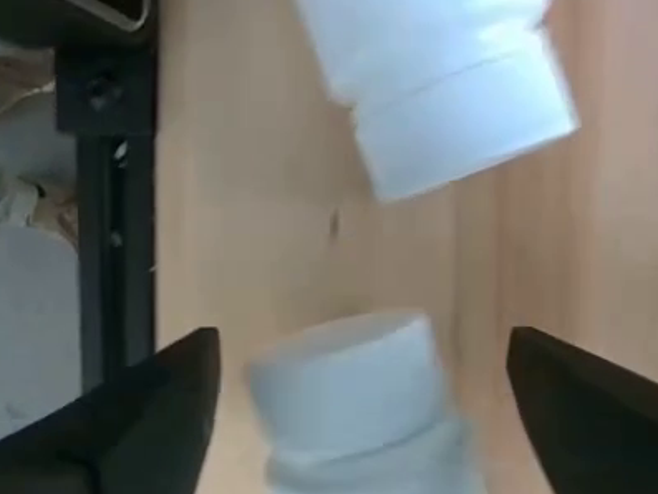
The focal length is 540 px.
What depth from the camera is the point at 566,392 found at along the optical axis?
3.34 inches

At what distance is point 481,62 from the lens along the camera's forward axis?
7.9cm

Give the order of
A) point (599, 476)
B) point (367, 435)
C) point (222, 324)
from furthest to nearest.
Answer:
point (222, 324) > point (367, 435) > point (599, 476)

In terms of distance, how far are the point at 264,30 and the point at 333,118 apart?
0.082ft

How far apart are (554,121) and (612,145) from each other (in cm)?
3.6

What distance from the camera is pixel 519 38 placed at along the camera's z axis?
81 mm

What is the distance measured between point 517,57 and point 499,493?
0.305ft

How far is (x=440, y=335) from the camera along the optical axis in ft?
0.392

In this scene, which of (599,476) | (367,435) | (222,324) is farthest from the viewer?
(222,324)

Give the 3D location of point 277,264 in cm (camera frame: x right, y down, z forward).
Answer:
(-1.2, 0.4, 12.4)

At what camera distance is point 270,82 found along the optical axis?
12.2cm

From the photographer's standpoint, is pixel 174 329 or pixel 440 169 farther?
pixel 174 329

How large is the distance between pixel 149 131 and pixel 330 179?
0.044m

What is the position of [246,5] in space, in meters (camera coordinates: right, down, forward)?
(-0.018, -0.054, 0.121)

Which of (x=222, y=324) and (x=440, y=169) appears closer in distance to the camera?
(x=440, y=169)

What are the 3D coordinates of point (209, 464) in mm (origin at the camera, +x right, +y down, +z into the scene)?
(-29, 54, 130)

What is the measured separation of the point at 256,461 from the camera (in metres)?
0.128

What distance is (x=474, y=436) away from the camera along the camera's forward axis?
0.119 m

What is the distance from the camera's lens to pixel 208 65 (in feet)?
0.406

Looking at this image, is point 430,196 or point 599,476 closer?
point 599,476

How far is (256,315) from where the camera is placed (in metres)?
0.126

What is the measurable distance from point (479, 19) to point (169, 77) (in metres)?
0.076

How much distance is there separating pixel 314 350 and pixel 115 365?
0.055m
